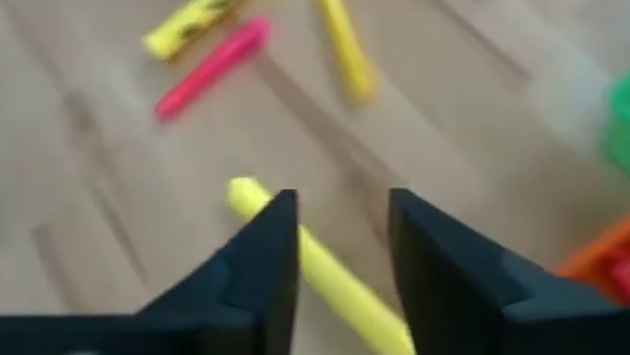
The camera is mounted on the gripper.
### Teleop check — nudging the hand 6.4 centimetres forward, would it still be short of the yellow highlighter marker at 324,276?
yes

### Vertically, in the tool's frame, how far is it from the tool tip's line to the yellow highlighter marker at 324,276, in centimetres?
8.7 centimetres down

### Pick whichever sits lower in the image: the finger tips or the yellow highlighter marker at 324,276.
the yellow highlighter marker at 324,276

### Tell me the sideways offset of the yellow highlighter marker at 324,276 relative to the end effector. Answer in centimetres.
0.2 centimetres left

